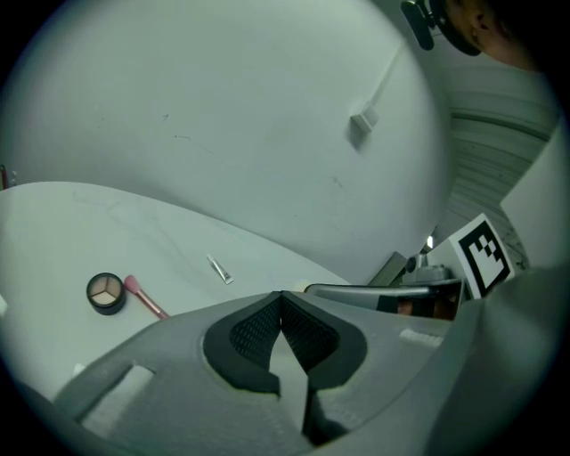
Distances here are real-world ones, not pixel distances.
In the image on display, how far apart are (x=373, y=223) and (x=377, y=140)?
0.425 metres

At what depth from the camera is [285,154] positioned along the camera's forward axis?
38.2 centimetres

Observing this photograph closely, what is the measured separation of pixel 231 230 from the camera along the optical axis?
1.304 feet

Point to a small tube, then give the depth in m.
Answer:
(220, 270), 0.237 m

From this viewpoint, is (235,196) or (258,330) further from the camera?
(235,196)

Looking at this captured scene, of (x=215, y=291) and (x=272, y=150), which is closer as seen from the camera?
(x=215, y=291)

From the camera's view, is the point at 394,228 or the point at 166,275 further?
the point at 394,228

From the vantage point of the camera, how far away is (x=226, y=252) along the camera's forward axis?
11.76 inches

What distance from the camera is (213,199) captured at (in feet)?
1.232

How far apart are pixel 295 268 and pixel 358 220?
1.369 feet

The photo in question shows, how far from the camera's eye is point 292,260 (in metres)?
0.458

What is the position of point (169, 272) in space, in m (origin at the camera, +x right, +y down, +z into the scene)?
(-0.180, 0.075, 0.169)

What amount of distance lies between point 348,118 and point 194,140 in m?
0.504

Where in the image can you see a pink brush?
[145, 297]

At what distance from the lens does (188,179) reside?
326 mm

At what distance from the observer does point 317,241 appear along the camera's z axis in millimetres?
582

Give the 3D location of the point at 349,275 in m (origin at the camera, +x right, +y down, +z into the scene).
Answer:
(0.451, 0.338, 0.827)

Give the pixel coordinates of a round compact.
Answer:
[107, 294]

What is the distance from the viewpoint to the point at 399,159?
0.527 m

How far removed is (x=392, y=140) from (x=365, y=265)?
79.3 centimetres
